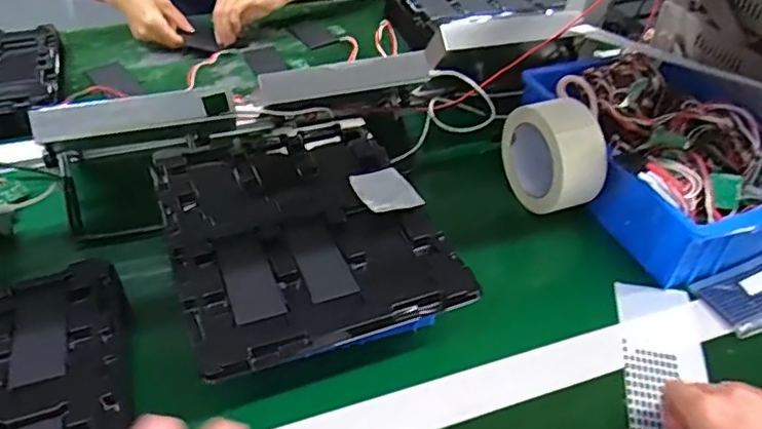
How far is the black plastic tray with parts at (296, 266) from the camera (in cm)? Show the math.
Opposite edges: (194, 353), (474, 276)
Physical span ≈ 25.6 cm
Span in pixels = √((474 - 194)² + (353 - 276)²) = 290 px
Focal length ≈ 610 px
Distance = focal length × physical span / span in pixels = 610 × 25.6 / 290 = 53.8 cm
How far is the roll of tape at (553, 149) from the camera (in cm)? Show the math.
Opposite edges: (553, 99), (553, 212)
Physical span ≈ 11.8 cm
Span in pixels = 212 - 99 = 113 px
Distance = focal length × physical span / span in pixels = 610 × 11.8 / 113 = 63.7 cm
